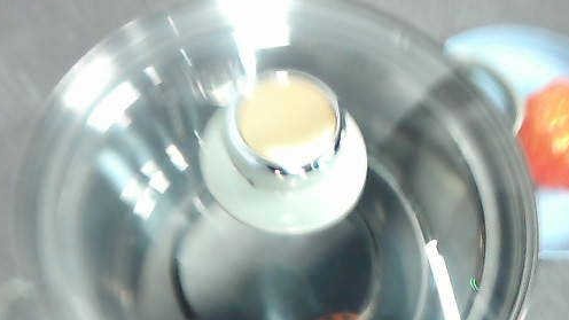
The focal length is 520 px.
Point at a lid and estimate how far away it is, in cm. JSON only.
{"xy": [269, 169], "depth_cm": 19.3}
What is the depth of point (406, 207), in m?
0.314
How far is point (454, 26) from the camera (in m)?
0.479
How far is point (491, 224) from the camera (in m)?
0.266
